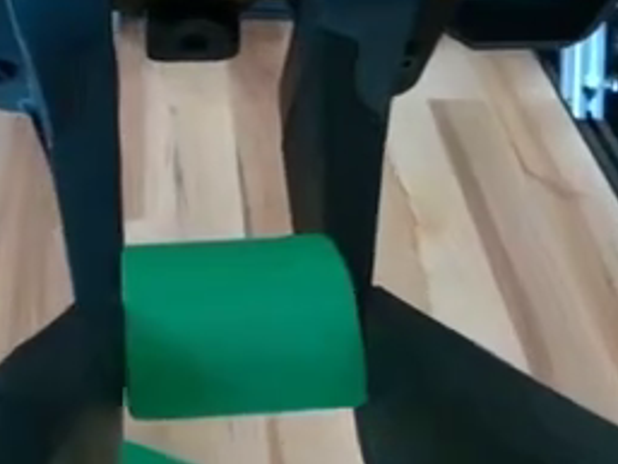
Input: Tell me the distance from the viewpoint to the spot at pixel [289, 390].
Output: 9.8 cm
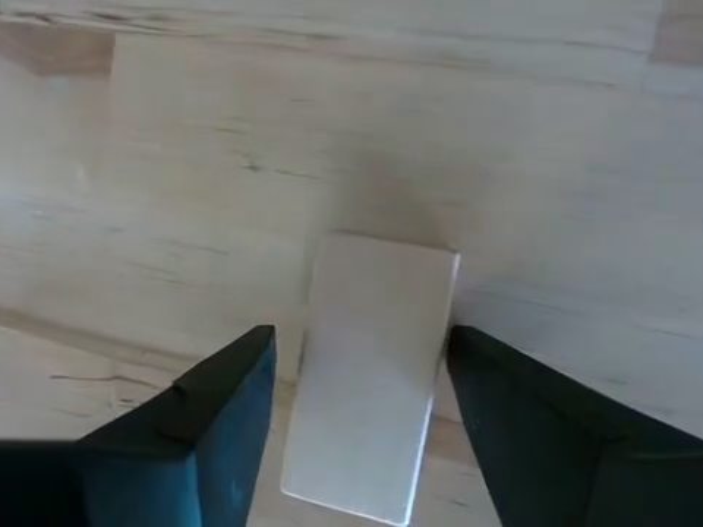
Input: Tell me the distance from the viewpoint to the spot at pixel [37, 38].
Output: 11.6 cm
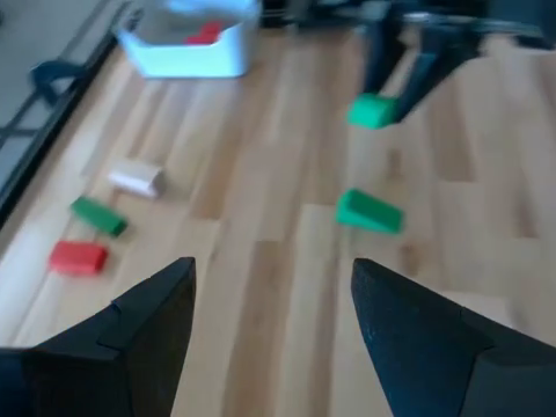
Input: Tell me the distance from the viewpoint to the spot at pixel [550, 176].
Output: 40.8 cm
